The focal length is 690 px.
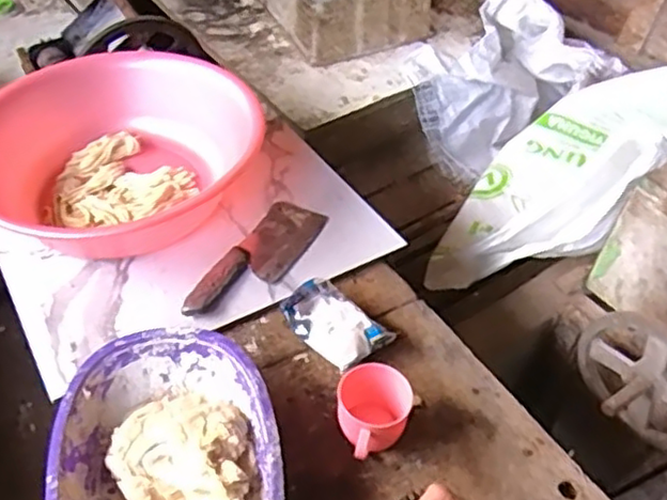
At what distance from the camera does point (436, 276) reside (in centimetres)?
127.0

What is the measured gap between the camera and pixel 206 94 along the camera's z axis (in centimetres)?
103.9

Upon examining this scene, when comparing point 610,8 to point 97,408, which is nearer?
point 97,408

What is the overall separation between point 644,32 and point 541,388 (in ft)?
3.264

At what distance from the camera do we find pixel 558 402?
1258 millimetres

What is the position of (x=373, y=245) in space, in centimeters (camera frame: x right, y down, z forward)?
(4.8, -0.6, 93.0)

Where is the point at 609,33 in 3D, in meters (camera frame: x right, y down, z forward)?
(0.671, -0.535, 1.820)

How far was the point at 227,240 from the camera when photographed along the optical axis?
0.925 m

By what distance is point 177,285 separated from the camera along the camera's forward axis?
86.0 centimetres

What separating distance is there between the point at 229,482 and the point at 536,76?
135.6cm

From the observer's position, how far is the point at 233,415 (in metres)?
0.705

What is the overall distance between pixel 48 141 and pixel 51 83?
0.088 m

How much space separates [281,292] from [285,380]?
13.0cm

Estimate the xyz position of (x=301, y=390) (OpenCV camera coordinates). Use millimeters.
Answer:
(-40, 161, 789)

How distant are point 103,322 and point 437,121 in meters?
1.064

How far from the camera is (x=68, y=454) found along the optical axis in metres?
0.650

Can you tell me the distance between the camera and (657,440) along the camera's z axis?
1.013 meters

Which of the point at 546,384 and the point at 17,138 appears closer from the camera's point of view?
the point at 17,138

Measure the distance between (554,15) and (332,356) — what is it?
121.6 centimetres

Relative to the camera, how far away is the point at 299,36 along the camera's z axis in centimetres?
171.4

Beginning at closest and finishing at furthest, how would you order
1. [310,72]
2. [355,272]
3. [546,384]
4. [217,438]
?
[217,438], [355,272], [546,384], [310,72]

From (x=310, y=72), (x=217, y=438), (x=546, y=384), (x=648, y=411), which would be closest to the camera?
(x=217, y=438)
